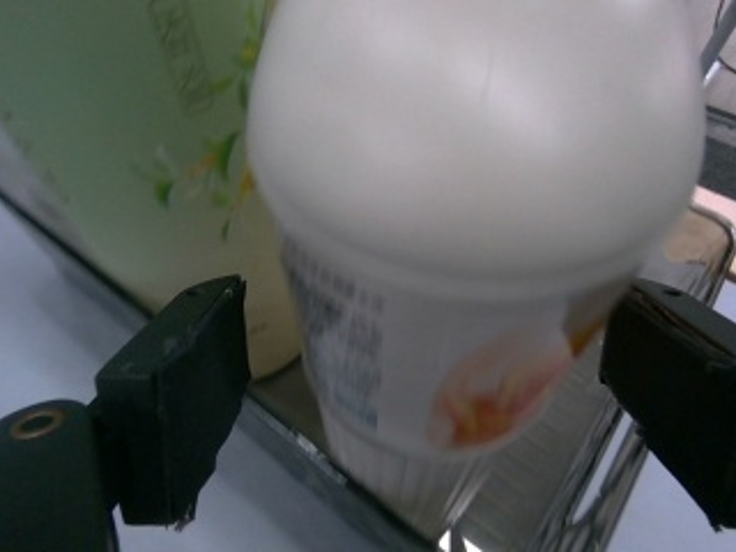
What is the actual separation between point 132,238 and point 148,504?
0.088m

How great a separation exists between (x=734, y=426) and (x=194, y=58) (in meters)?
0.115

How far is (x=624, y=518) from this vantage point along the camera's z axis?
0.188 metres

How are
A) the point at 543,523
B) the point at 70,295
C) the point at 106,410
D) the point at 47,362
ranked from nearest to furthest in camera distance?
the point at 106,410
the point at 543,523
the point at 47,362
the point at 70,295

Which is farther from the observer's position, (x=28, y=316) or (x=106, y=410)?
(x=28, y=316)

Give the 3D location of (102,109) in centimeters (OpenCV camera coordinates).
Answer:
(-5.6, -3.5, 10.7)

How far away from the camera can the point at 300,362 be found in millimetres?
228

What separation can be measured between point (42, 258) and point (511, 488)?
0.843 feet

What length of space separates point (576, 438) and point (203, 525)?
0.500 ft

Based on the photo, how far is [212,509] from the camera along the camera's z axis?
0.194m

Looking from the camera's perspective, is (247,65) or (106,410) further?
(247,65)

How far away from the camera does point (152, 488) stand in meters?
0.068

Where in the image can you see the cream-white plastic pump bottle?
(470, 231)

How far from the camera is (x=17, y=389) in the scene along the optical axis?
0.224 m

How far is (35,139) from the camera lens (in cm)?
11.5

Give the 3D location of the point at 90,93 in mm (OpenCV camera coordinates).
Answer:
(-57, -38, 104)

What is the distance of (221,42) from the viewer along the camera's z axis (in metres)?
0.107

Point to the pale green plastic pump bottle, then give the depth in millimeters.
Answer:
[127,150], 116 millimeters

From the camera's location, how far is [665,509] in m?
0.189
